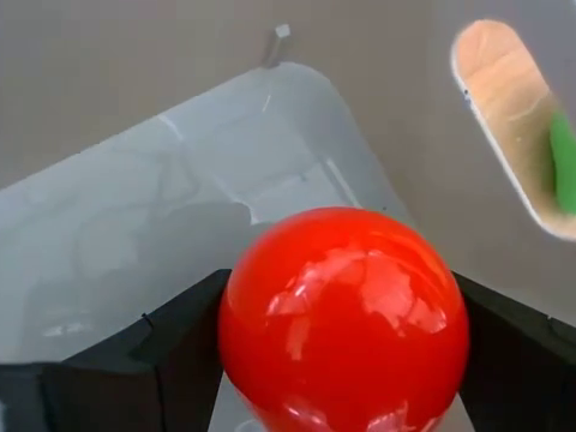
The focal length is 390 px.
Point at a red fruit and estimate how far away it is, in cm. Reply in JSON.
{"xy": [343, 318], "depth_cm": 6.9}
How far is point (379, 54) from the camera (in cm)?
10.8
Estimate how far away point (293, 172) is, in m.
0.13
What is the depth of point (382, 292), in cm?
7.0
